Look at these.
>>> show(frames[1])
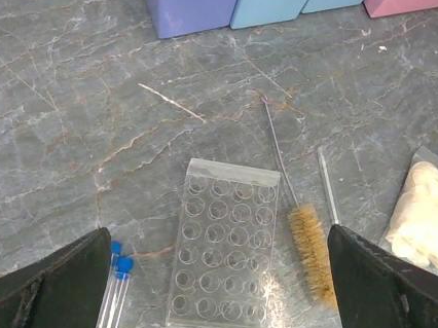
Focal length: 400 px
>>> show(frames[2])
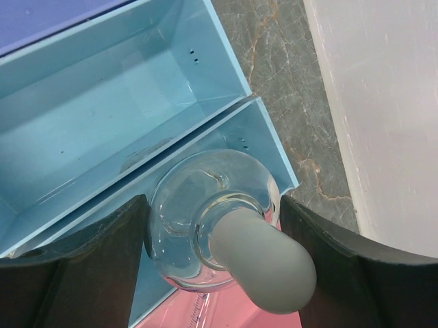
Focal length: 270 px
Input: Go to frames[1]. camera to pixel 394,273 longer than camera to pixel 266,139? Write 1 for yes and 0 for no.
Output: 0
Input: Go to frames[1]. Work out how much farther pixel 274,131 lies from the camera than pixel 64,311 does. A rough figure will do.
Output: About 0.28m.
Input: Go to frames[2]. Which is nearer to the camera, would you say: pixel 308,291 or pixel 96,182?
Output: Pixel 308,291.
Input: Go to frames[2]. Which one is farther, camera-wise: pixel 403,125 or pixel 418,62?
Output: Pixel 403,125.
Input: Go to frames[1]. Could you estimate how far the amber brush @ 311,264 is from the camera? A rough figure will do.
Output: About 0.34m.
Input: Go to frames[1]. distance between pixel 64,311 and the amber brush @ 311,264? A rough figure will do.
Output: About 0.27m.
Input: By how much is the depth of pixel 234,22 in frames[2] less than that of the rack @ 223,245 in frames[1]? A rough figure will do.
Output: 0.10m.
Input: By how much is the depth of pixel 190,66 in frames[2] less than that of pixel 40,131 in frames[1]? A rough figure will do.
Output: 0.14m.
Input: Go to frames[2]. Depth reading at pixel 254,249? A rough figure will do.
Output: About 0.08m.
